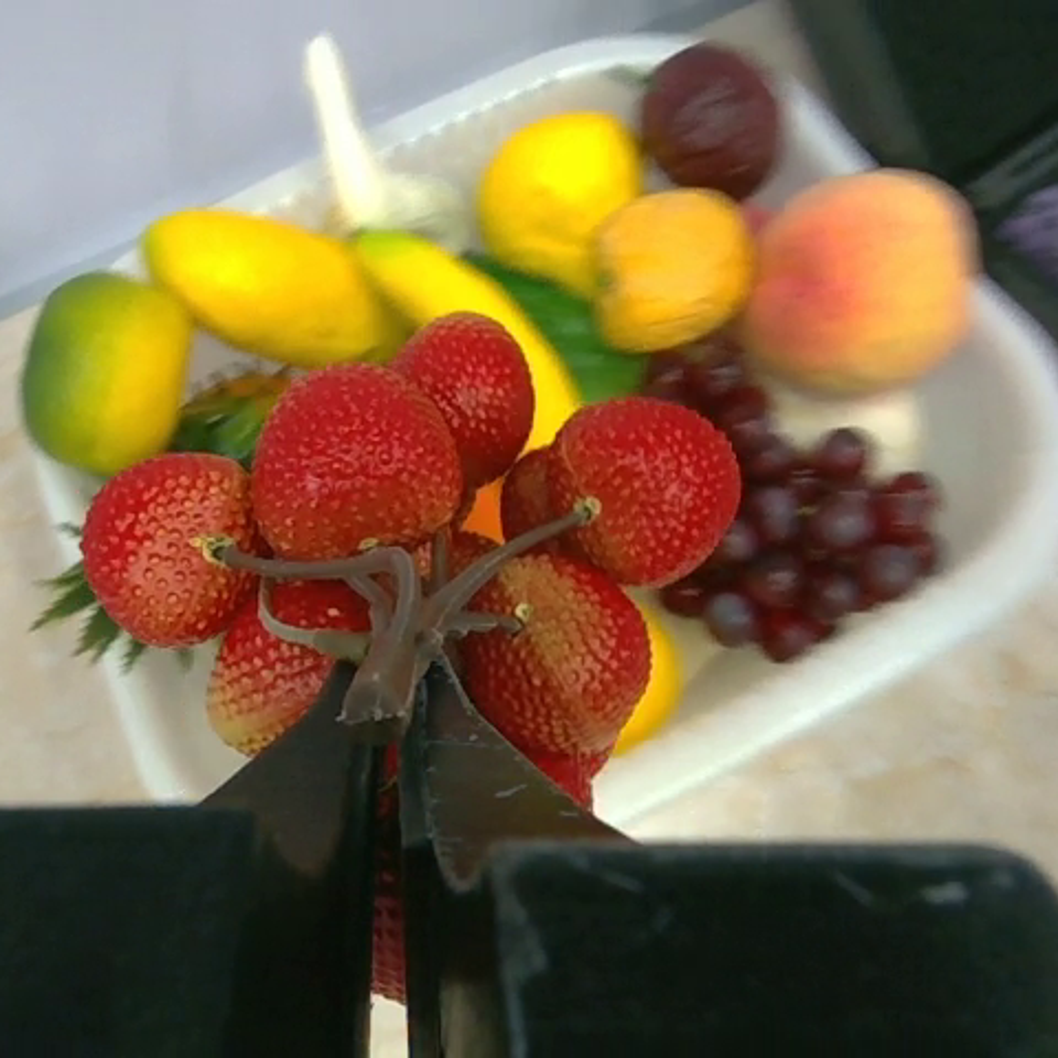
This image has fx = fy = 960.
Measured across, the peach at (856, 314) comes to 3 inches.
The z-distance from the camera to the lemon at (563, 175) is 15 inches.
